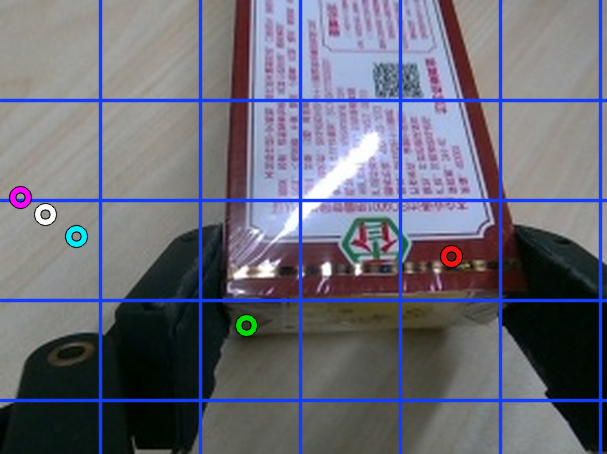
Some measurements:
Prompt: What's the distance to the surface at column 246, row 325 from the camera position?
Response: 9.1 centimetres or so.

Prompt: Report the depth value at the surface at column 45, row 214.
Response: The surface at column 45, row 214 sits about 12.8 centimetres away.

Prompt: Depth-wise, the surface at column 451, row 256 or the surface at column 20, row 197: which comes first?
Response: The surface at column 451, row 256 is in front.

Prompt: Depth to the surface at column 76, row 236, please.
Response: Somewhere near 12.6 centimetres.

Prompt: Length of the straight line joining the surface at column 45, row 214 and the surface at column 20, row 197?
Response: The distance is about 0.9 centimetres.

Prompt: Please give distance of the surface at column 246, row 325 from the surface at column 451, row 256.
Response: approx 4.0 centimetres

